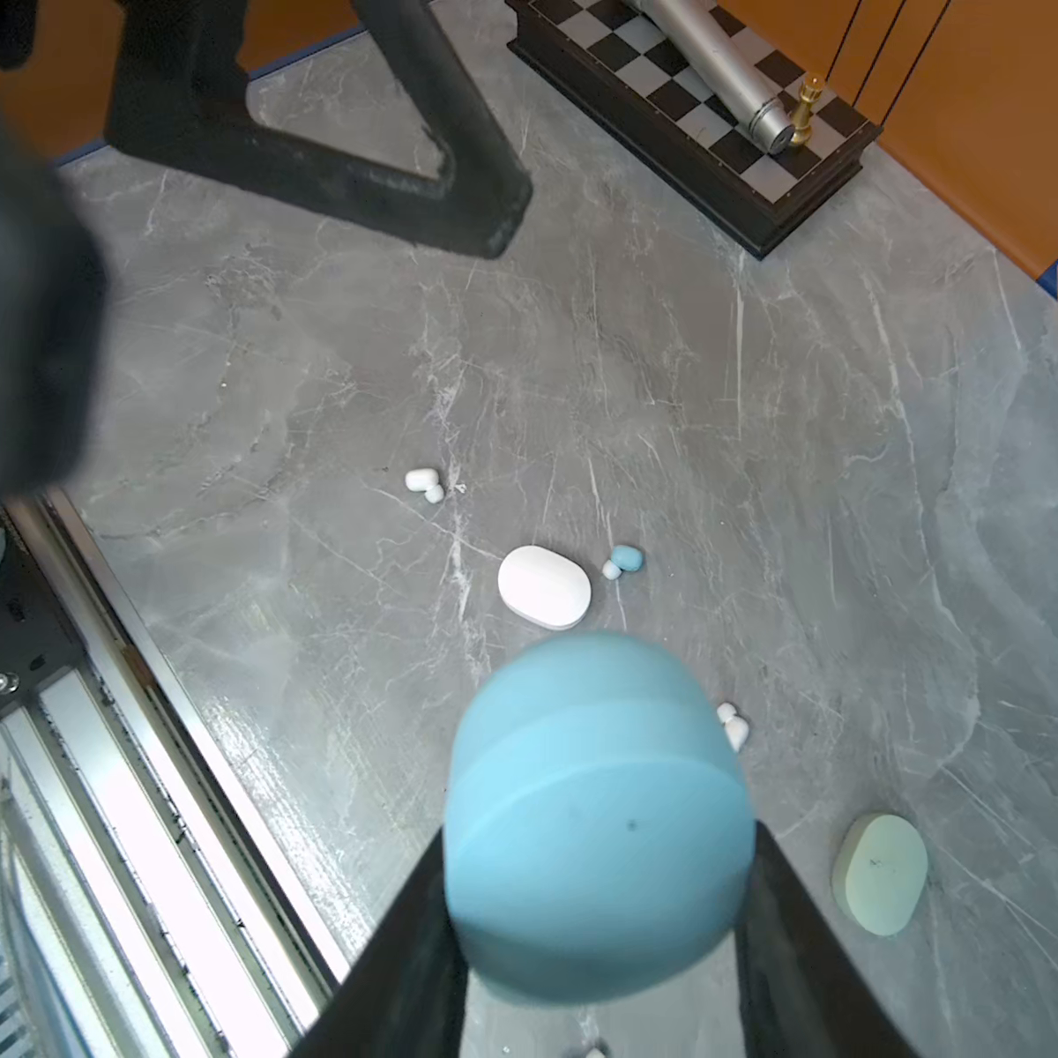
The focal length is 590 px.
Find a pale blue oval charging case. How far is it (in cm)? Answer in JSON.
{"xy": [594, 815], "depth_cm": 6.7}
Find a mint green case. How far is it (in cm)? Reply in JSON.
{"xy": [881, 874], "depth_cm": 33.1}
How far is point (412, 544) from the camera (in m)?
0.39
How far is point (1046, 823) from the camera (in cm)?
37.4
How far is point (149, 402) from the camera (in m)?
0.41
